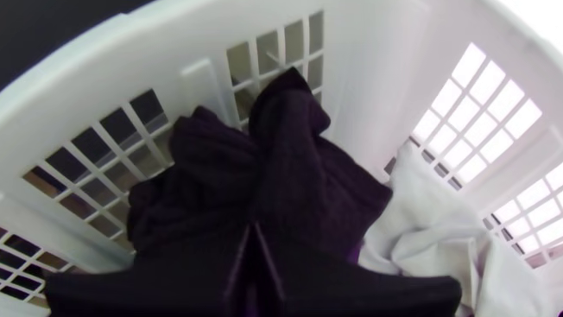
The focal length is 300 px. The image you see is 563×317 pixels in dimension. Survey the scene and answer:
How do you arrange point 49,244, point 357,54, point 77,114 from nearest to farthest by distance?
point 77,114
point 49,244
point 357,54

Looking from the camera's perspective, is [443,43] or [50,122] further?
[443,43]

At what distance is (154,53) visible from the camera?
0.140 metres

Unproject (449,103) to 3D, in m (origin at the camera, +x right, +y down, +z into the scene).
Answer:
(0.146, -0.047, 0.225)

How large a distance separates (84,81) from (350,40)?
0.196m

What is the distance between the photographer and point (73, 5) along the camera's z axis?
50.2cm

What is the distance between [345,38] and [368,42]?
0.96 inches

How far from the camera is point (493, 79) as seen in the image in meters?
0.179

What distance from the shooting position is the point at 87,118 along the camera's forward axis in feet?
0.442

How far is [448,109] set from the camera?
0.229 metres

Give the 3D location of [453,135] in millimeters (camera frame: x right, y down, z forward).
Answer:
(162, -21, 245)

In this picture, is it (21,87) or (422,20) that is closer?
(21,87)

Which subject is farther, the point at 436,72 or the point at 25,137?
the point at 436,72

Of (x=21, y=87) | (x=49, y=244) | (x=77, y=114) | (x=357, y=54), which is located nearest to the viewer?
(x=21, y=87)

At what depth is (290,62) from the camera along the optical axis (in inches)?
7.90

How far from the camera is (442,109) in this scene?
0.236 meters

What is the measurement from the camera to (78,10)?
52.0cm

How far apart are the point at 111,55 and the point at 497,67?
0.822 ft

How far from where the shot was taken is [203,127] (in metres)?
0.153

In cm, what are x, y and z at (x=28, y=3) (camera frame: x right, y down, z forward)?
(-54.4, -34.6, 40.4)

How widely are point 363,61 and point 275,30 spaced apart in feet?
0.329

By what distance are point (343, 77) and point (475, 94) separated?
117 millimetres

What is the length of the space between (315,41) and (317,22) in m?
0.015
